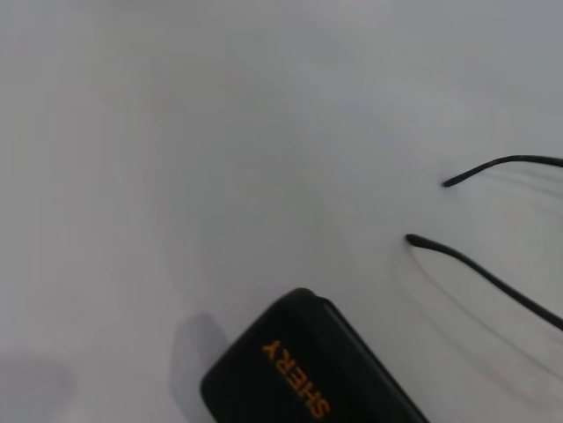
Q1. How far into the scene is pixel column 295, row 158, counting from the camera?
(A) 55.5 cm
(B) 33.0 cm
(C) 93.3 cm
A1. (B) 33.0 cm

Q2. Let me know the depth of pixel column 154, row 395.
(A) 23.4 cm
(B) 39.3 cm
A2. (A) 23.4 cm

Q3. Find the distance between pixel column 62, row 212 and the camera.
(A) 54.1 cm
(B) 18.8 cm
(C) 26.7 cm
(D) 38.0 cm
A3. (C) 26.7 cm

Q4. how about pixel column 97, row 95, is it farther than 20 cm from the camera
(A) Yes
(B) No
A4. (A) Yes

